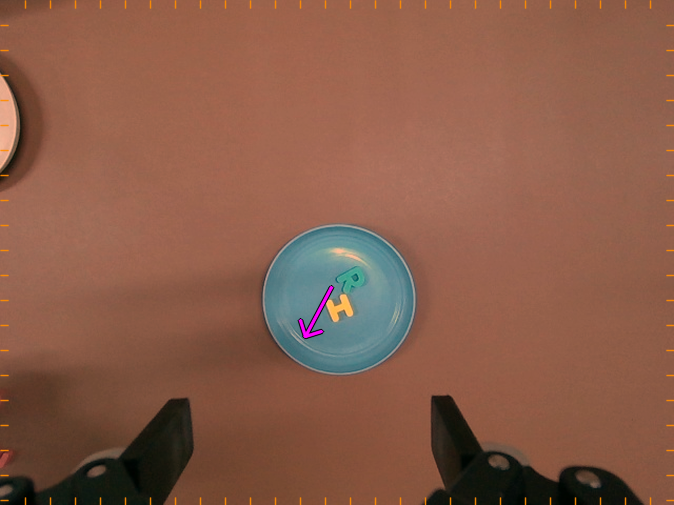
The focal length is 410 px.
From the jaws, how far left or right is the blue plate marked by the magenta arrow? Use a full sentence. To line the gripper up with the blue plate marked by the magenta arrow, it needs to move 3.0 cm to the left.
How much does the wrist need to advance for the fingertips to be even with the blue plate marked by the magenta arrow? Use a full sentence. In the pointing direction, the distance still to close between the jaws and the blue plate marked by the magenta arrow is 37.6 cm.
